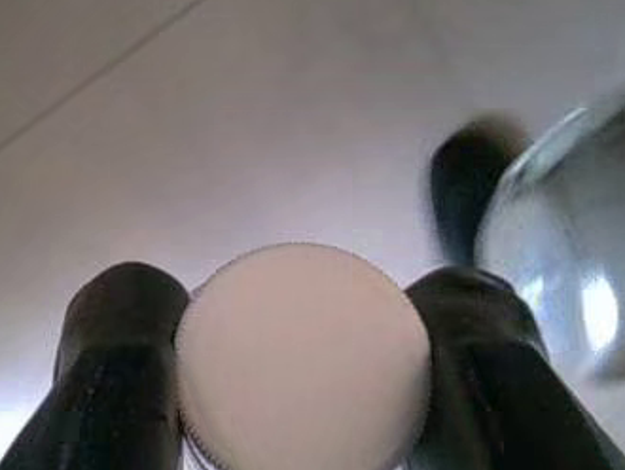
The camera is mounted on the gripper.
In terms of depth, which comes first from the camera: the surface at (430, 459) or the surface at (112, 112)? The surface at (430, 459)
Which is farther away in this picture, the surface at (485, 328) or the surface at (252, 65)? The surface at (252, 65)
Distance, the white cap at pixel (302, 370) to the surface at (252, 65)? 0.533 meters
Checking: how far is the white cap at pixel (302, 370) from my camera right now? 0.081 meters
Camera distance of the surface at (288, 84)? 0.594 meters
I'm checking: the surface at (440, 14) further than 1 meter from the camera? No
